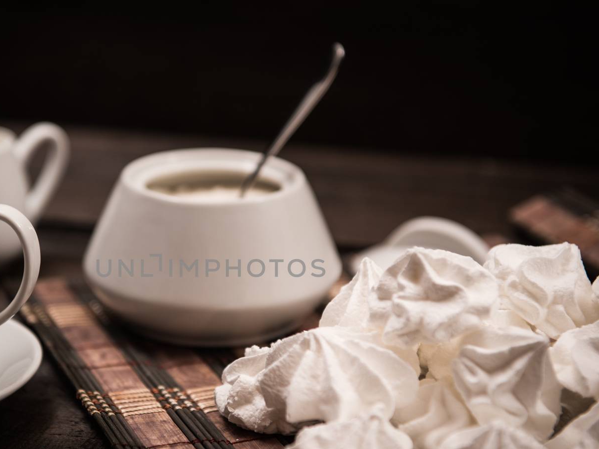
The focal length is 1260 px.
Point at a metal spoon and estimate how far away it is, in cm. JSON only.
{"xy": [298, 115], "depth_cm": 52.6}
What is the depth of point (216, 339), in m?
0.501
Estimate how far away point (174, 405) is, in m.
0.453
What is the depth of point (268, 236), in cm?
49.3
